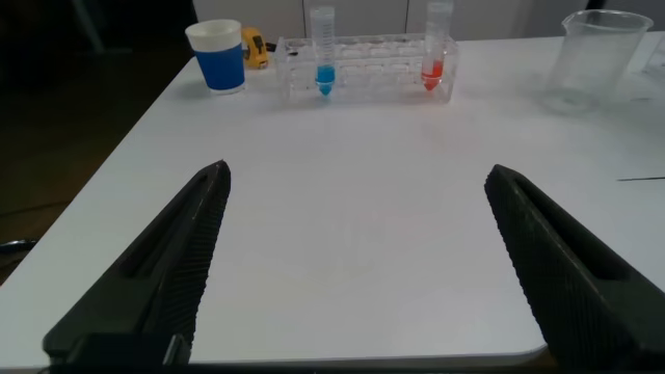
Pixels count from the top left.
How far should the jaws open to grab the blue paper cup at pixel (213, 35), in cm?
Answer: approx. 6.3cm
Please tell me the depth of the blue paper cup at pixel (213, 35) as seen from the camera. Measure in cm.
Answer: approx. 45.1cm
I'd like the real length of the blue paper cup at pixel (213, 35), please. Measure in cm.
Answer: approx. 10.8cm
